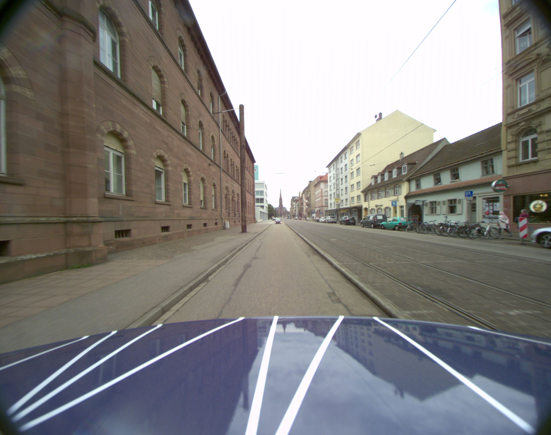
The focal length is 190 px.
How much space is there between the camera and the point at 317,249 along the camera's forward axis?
29.7ft

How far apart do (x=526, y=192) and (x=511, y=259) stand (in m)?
11.1

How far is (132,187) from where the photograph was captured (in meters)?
9.07

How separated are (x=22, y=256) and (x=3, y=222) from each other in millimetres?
866

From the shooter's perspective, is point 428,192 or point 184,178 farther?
point 428,192

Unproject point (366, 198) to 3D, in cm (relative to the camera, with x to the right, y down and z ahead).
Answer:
(1720, -407, 3706)

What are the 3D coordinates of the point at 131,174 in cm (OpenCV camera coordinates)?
(-677, -210, 906)

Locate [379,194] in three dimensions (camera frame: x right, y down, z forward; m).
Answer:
(17.21, -4.15, 32.28)

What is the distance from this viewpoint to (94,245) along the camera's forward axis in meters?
6.02

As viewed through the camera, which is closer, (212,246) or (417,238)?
(212,246)

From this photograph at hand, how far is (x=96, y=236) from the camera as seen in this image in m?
6.08

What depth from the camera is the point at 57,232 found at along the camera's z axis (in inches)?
211

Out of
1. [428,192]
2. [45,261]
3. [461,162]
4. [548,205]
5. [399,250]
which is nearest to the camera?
[45,261]

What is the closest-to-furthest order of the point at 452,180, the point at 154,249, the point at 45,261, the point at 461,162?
1. the point at 45,261
2. the point at 154,249
3. the point at 461,162
4. the point at 452,180

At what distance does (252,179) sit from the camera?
48839 mm

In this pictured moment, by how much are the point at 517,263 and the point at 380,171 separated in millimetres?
36355

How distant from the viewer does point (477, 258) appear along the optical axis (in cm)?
663

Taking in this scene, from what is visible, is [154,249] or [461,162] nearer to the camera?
[154,249]

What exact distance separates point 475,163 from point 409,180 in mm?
8353

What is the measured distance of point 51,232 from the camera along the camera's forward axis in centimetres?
521

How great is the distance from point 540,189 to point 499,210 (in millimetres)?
2766

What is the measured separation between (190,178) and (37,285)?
11.6 m

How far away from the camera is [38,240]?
4.94m
